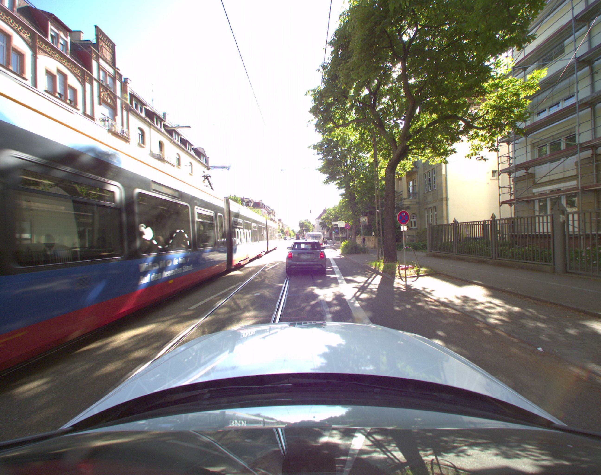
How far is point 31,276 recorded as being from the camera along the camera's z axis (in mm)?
2441

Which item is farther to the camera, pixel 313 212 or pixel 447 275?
pixel 313 212

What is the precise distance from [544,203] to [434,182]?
542 inches

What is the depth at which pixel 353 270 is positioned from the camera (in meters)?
10.6

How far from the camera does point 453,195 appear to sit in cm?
2240

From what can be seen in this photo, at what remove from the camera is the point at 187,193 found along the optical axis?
604 centimetres

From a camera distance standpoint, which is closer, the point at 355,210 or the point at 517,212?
the point at 517,212

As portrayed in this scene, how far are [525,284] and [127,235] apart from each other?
37.8ft

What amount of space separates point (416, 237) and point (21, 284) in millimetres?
29385

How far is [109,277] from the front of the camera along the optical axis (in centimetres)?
345

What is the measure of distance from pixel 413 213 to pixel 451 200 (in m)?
4.91

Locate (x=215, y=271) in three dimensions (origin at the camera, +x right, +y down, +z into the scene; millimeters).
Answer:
(-3103, 1198, 7798)

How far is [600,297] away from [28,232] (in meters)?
9.90

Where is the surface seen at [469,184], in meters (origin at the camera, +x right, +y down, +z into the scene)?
(16.47, -5.08, 22.41)

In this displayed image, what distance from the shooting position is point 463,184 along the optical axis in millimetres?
22405

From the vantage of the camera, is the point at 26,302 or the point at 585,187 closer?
the point at 26,302

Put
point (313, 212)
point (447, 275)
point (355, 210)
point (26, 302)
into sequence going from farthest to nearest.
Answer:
point (313, 212)
point (355, 210)
point (447, 275)
point (26, 302)

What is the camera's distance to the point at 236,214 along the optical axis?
1061 cm

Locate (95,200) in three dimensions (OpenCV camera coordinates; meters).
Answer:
(-3.09, -0.52, 3.32)

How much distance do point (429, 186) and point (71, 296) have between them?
2848cm

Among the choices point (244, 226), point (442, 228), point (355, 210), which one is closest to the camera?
point (244, 226)

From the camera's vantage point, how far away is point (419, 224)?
2688 cm

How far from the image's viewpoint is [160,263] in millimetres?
4713
